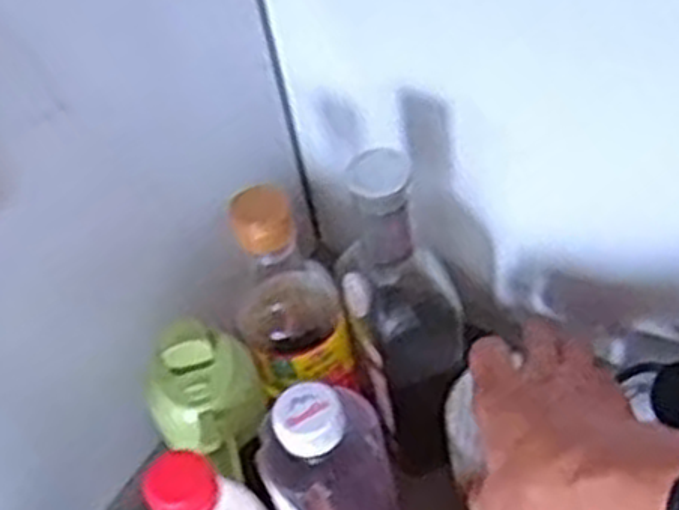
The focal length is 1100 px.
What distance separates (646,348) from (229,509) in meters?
0.29

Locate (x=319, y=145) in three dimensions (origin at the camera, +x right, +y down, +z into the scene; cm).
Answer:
(-1.2, -7.1, 72.1)

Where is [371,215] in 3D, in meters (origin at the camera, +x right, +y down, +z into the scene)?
(0.017, -0.020, 0.583)

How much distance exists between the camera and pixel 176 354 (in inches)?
24.16

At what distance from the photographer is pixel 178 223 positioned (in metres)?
0.76

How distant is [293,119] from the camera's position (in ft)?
2.37

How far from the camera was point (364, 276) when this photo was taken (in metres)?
0.64

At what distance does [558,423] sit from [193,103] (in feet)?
1.16

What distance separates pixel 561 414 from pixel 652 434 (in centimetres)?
5.3

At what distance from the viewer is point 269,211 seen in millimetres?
598

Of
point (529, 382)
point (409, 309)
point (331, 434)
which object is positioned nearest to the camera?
point (331, 434)

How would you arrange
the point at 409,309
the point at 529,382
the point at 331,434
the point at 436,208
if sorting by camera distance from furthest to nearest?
the point at 436,208 → the point at 409,309 → the point at 529,382 → the point at 331,434

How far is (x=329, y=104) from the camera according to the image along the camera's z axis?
0.69 metres

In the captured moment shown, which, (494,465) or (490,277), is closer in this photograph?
(494,465)

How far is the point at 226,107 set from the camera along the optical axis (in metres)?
0.76

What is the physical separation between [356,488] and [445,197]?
0.628ft

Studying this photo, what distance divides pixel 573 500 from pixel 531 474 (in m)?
0.03

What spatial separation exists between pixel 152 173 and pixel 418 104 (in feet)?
0.67

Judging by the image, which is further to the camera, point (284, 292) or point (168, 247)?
point (168, 247)

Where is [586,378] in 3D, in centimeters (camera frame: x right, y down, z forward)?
(13.4, 6.7, 58.7)

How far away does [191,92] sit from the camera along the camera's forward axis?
759 mm

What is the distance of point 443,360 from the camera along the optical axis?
0.67 m
